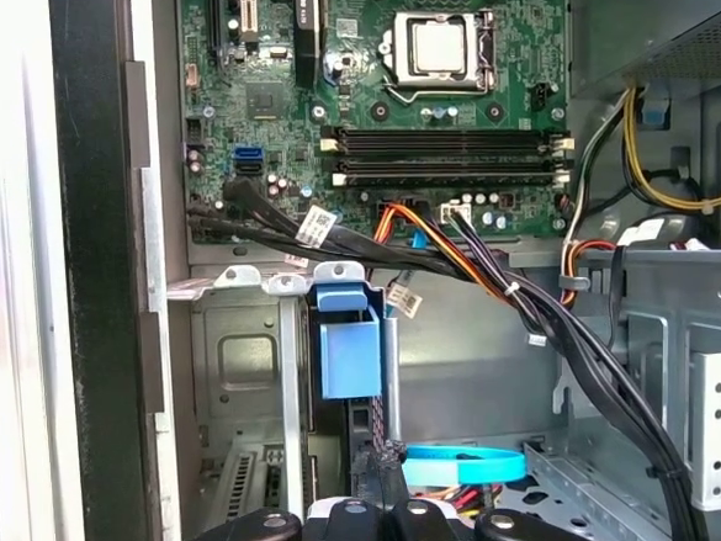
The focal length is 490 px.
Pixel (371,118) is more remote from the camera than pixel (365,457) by 5 inches.
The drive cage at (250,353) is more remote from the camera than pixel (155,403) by 7 inches.
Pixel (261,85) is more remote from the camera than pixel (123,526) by 6 inches.
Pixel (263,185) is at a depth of 12 inches.
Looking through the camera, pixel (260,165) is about 12 inches away.
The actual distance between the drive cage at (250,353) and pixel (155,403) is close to 7 inches.
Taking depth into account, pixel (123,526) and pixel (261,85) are 10 inches apart.
